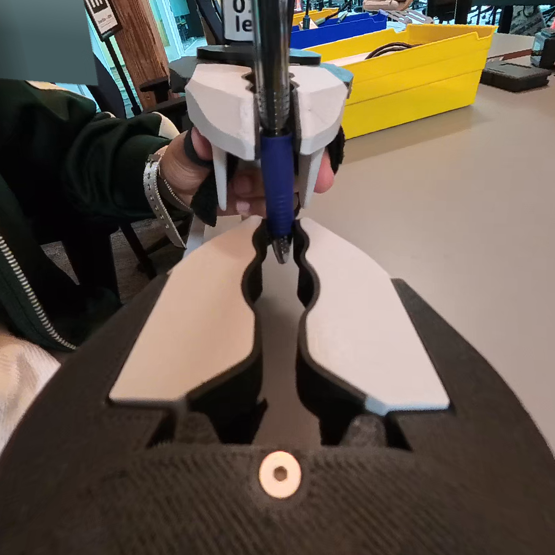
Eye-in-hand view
The 3D distance between pixel (x=70, y=117) and the blue bin at (x=337, y=27) comes to 649 mm.
Relative to the camera, the blue bin at (x=337, y=27) sits at a depth of 707 mm.
Of pixel (x=83, y=215) and the yellow bin at (x=416, y=80), the one in front from the camera's view is pixel (x=83, y=215).
The actual distance between pixel (x=421, y=154) and the yellow bin at (x=416, y=80) is close to 124 mm.
The estimated depth of pixel (x=542, y=216) from the camera is 281 mm.
Comparing pixel (x=391, y=82) and pixel (x=171, y=85), the smaller distance from the camera belongs to pixel (x=171, y=85).
